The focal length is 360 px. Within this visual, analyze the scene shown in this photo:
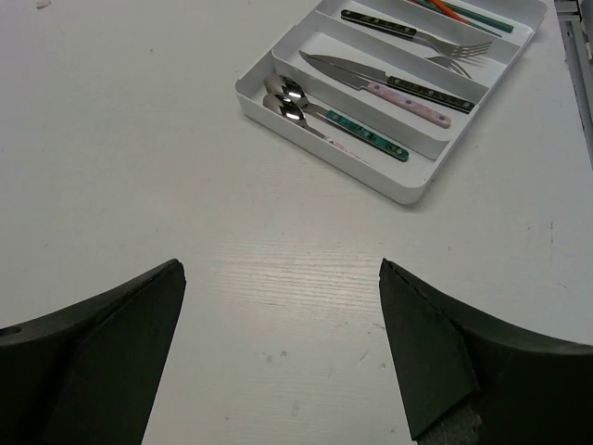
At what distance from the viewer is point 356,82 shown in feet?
1.55

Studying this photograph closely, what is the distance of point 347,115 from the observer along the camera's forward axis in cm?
46.1

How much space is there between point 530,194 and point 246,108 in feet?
1.14

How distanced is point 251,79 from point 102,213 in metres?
0.26

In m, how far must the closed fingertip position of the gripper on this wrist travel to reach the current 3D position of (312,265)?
0.25

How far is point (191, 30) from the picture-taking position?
558mm

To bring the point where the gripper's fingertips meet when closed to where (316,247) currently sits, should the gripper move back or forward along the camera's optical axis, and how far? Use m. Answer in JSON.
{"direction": "forward", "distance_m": 0.253}

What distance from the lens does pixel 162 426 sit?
1.157 feet

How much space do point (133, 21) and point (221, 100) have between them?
0.24 m

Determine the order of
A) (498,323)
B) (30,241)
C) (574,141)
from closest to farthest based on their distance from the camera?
1. (498,323)
2. (574,141)
3. (30,241)

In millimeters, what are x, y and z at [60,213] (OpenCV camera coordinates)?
(-303, -18, 462)

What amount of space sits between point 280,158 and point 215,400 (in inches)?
11.04

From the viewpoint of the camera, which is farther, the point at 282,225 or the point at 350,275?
the point at 282,225

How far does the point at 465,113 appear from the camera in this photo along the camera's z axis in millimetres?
439

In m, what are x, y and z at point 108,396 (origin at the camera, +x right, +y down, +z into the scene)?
(-0.047, 0.042, 0.089)

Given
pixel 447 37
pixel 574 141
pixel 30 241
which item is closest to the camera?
pixel 574 141

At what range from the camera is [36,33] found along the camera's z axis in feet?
1.98

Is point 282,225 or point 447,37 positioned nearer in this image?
point 282,225

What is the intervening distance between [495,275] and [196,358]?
318 millimetres

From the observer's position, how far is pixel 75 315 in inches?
3.40

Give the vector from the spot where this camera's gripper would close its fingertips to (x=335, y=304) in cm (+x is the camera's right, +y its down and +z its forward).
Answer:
(4.7, 6.3, 22.7)

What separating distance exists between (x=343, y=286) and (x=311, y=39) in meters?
0.35

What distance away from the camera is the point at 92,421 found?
8.2 centimetres

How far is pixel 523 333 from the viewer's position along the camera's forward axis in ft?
0.25

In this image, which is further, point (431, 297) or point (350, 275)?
point (350, 275)

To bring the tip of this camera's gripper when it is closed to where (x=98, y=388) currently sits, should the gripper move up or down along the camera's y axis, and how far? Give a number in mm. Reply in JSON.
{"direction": "down", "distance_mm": 21}

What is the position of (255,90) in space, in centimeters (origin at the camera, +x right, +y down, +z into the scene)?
(-5.5, -18.4, 48.3)
